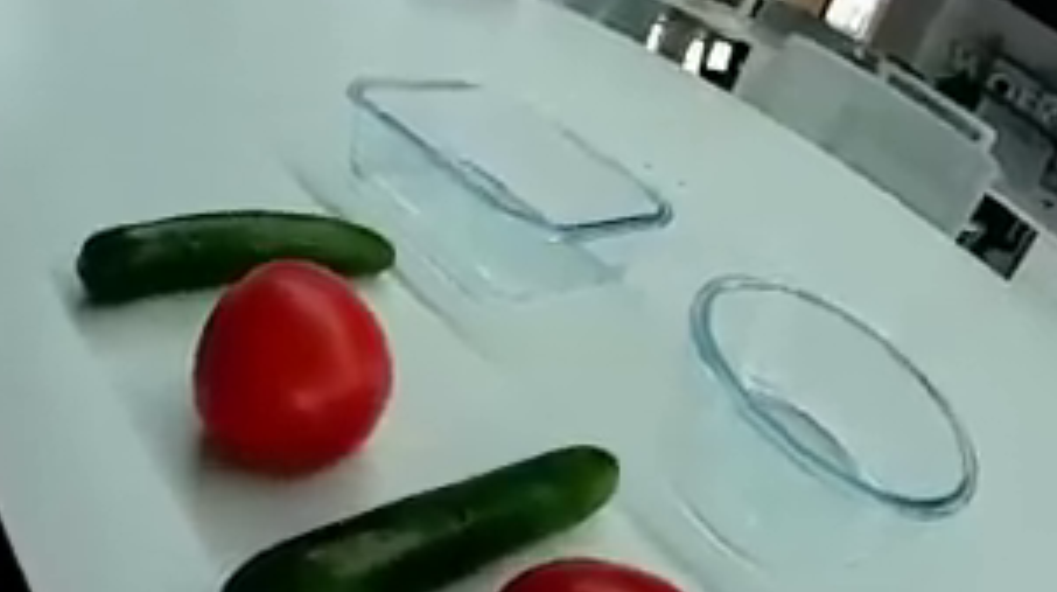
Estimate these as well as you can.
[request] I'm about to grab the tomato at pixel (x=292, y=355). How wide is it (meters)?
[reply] ~0.068 meters
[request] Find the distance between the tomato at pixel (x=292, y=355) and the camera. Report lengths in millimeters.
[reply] ~231 millimeters
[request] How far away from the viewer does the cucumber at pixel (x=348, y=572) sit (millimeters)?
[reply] ~206 millimeters
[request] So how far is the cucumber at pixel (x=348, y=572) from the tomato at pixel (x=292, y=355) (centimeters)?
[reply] ~7.2 centimeters
